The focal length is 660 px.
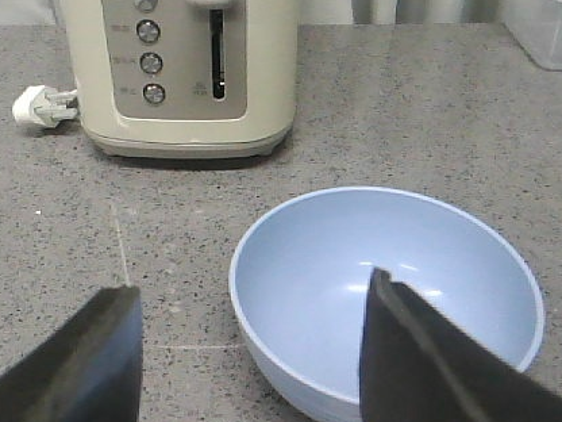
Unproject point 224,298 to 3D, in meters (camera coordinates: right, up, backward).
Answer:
(-0.031, -0.047, -0.363)

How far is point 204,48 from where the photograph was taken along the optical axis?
1.272 ft

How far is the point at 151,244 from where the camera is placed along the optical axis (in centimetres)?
39.4

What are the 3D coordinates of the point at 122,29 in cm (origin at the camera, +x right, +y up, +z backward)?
(-9.3, 10.7, -38.1)

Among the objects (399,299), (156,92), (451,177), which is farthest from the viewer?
(451,177)

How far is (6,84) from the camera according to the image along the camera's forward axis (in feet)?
1.791

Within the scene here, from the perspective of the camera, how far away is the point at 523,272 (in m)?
0.303

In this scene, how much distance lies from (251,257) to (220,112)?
0.437ft

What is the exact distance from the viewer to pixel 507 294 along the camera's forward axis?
31.0 centimetres

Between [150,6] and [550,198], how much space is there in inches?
11.01

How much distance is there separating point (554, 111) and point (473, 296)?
0.854 feet

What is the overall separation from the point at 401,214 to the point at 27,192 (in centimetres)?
24.4

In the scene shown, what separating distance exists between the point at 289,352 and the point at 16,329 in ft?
0.462

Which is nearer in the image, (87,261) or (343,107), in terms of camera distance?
(87,261)

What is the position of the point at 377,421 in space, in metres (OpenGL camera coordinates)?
(0.016, -0.034, -0.111)

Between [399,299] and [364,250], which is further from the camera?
[364,250]

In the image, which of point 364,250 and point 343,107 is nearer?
point 364,250

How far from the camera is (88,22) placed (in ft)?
1.252

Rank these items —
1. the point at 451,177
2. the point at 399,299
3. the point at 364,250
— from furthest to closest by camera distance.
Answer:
1. the point at 451,177
2. the point at 364,250
3. the point at 399,299

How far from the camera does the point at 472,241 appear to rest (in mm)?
332

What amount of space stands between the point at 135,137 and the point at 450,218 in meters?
0.208

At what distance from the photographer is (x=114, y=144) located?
1.430 feet

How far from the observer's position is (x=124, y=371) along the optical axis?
4.05 inches
